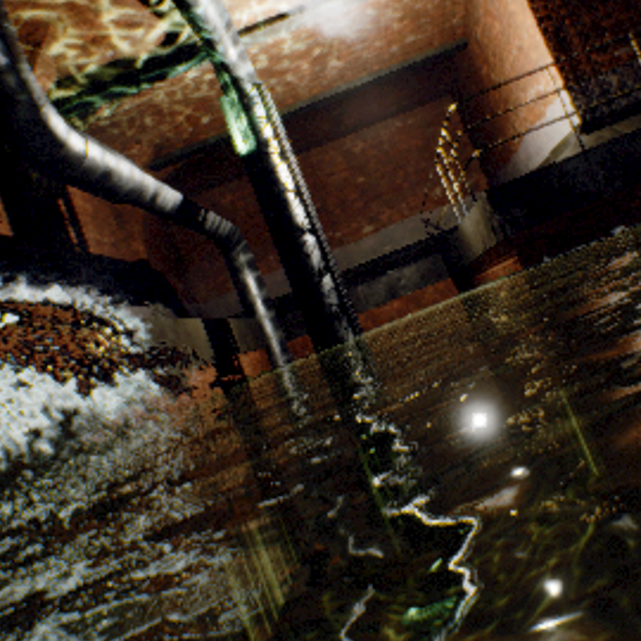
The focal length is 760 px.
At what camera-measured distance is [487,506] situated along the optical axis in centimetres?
1426

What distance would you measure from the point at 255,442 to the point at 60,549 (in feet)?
22.3

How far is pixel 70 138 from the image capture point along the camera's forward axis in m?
8.18

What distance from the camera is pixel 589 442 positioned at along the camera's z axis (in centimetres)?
1030

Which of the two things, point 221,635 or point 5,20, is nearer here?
point 5,20

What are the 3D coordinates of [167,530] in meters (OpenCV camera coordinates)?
(-1.50, 2.07, 8.13)

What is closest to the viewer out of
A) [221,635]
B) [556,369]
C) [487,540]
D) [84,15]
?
[221,635]

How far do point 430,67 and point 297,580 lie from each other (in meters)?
13.7

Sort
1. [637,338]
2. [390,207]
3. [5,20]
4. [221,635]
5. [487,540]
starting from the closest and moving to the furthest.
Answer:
[5,20]
[221,635]
[637,338]
[487,540]
[390,207]

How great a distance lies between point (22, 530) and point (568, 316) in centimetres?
695

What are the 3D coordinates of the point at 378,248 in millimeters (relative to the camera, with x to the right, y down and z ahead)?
(1813, -2227, 22398)

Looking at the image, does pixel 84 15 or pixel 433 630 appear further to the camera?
pixel 84 15

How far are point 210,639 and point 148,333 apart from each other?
349 cm

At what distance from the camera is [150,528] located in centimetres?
775

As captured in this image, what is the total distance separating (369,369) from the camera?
12264 millimetres

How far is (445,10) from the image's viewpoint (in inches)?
629

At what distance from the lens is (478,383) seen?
65.4 feet

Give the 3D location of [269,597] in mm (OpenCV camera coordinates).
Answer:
(-616, 3620, 10718)

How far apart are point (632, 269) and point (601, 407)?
1.87m

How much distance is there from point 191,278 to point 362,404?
1179cm

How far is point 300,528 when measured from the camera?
14.1 meters

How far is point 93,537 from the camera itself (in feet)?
21.6
